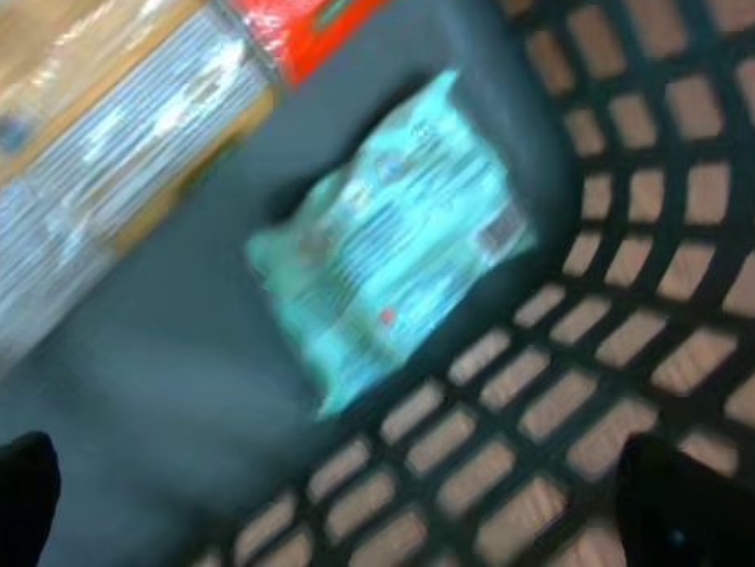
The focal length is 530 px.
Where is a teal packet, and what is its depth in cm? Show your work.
Pixel: (393, 239)
Edge pixels: (287, 336), (494, 150)
Size in pixels = √((494 − 287)² + (336 − 150)²) = 278 px
Real size ≈ 11.4 cm
Distance from the camera = focal length × real size ÷ size in pixels = 530 × 11.4 ÷ 278 = 21.7 cm
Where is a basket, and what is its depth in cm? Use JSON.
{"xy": [718, 224], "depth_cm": 17.7}
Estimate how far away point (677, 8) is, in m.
0.161
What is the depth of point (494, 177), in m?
0.218
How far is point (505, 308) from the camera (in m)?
0.235
